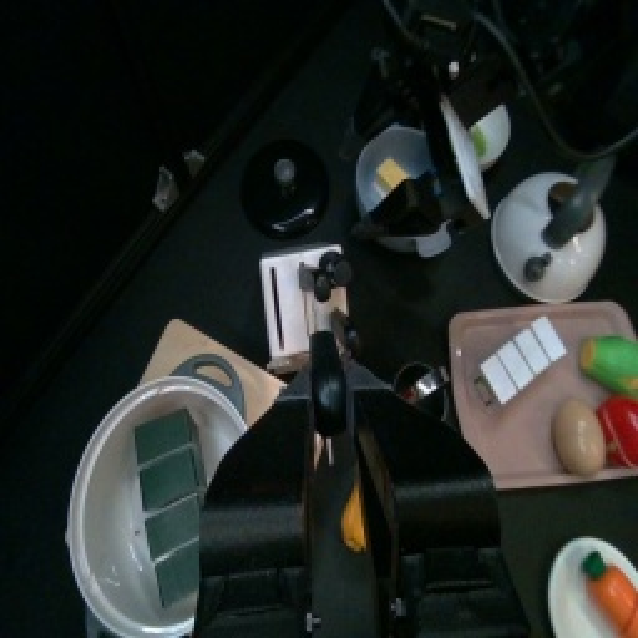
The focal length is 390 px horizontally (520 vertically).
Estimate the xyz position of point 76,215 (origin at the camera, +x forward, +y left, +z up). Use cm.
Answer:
(36.4, 23.0, 7.5)

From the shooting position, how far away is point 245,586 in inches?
2.74

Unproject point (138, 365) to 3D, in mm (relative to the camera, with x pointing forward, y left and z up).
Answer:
(415, 194, -35)

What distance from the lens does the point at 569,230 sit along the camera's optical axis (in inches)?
14.23

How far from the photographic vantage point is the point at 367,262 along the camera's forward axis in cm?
44.8

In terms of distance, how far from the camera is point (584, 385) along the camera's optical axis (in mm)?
401

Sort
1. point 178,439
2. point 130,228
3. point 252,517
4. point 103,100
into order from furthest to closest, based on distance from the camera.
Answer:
point 130,228 > point 103,100 > point 178,439 > point 252,517

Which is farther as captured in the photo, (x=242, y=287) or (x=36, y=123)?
(x=242, y=287)

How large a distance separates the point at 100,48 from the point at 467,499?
37.4 cm

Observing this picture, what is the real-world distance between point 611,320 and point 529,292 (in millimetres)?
91

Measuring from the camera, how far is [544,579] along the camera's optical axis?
13.87 inches

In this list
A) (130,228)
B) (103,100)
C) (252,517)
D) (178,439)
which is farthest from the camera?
(130,228)

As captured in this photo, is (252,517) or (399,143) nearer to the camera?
(252,517)

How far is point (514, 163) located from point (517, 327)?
16.6 centimetres

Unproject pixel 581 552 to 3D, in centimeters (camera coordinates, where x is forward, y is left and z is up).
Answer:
(35.2, -23.8, -15.7)

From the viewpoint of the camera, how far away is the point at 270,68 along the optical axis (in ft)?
1.626

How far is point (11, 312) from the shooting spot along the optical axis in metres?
0.353

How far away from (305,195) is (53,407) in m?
0.321

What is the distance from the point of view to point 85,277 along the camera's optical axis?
15.96 inches

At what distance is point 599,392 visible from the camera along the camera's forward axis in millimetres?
398

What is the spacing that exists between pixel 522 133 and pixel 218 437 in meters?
0.462

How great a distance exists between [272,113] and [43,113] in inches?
10.65

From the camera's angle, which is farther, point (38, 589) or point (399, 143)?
point (399, 143)
